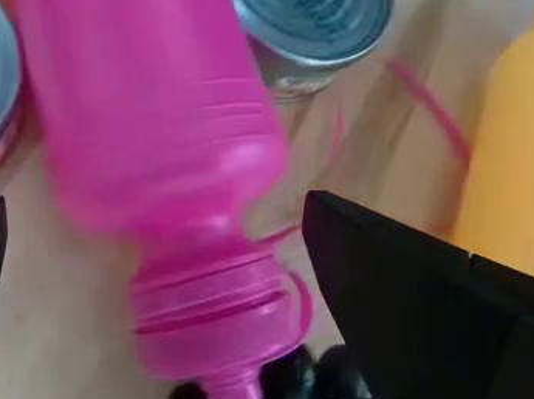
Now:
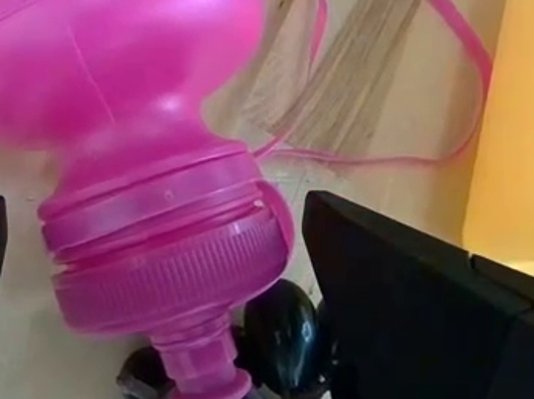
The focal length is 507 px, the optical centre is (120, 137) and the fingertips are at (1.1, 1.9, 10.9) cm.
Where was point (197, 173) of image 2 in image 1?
[237, 273]
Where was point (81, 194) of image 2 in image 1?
[155, 283]
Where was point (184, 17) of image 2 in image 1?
[232, 169]
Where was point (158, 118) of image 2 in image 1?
[211, 231]
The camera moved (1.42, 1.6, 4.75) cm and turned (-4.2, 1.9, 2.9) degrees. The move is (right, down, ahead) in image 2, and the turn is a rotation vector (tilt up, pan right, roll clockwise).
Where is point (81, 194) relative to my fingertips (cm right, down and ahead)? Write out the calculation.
Match in image 1: (155, 283)
Lens distortion: small
With the camera's turn undone = (155, 283) rotated by (4.2, -1.9, -2.9) degrees = (144, 242)
Shift in x = 144 - 81 = 63 px
Pixels from centre = 144 - 120 = 24 px
Depth = (focal length × move right - pixels from centre × move ahead) / shift = (507 × 1.42 - 24 × 4.75) / 63 = (719.94 - 114) / 63 = 605.94 / 63 = 9.6 cm
Right of the camera = (x - centre x) × depth / focal length = (81 - 120) × 9.6 / 507 = -0.7 cm
Down from the camera = (y - centre y) × depth / focal length = (194 - 137) × 9.6 / 507 = 1.1 cm
From the fingertips = (right, down, depth) - fingertips = (-0.7, 1.1, 9.6) - (1.1, 1.9, 10.9) = (-1.8, -0.8, -1.3) cm
Between the fingers? maybe
